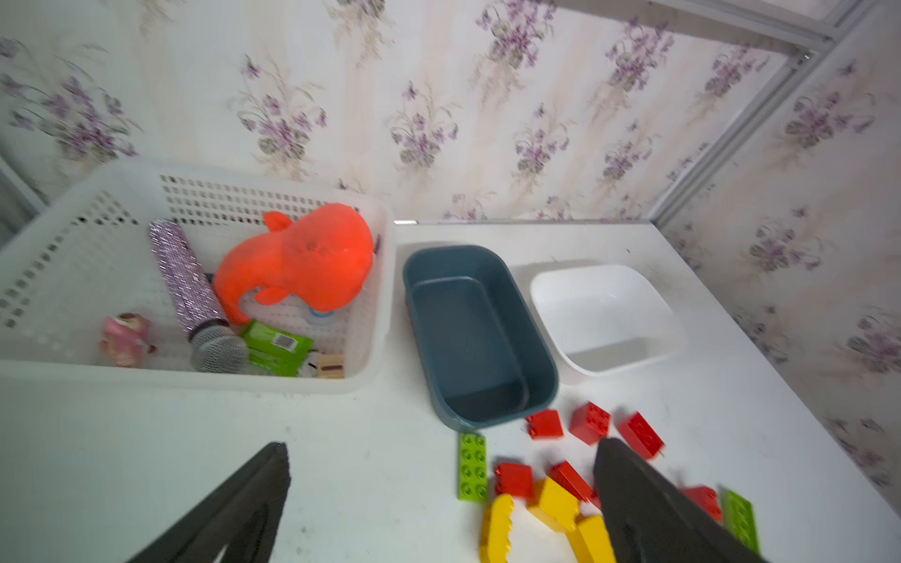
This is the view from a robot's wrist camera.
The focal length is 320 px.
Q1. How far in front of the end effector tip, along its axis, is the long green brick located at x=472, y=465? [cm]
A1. About 17.3 centimetres.

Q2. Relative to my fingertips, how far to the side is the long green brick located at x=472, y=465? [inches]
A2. Just about 1.2 inches right.

